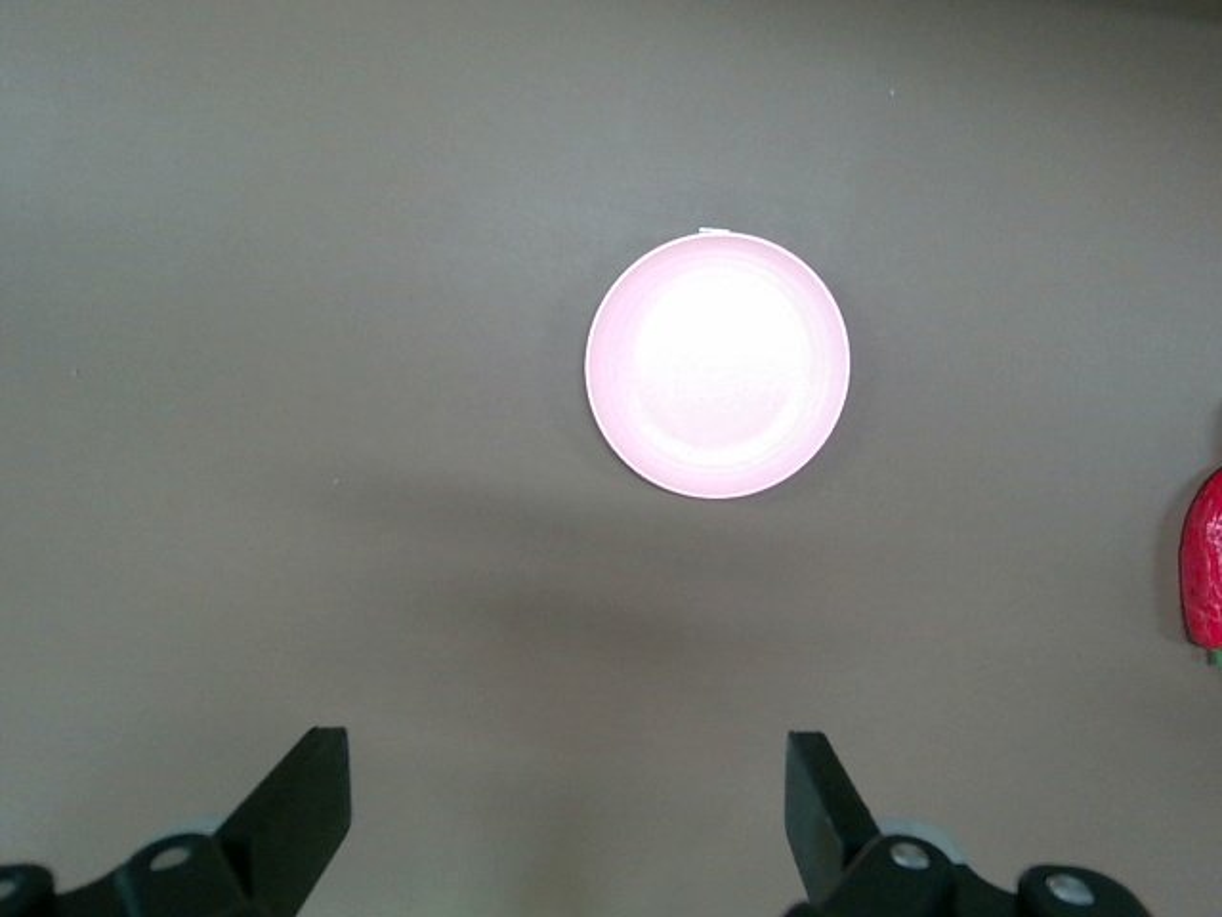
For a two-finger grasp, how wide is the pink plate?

around 19.6 centimetres

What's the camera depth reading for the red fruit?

around 58.3 centimetres

